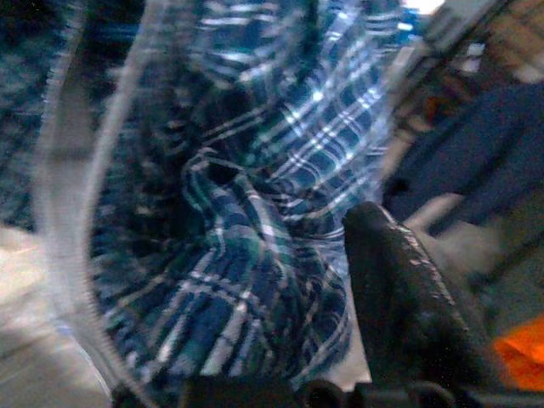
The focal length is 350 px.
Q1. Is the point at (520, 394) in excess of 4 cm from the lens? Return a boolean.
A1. True

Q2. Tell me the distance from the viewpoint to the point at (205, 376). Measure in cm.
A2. 6.0

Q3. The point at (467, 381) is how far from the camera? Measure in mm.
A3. 67

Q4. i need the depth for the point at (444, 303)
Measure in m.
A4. 0.067

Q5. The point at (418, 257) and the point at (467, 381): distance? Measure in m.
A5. 0.025

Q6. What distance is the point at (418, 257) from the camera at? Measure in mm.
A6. 75

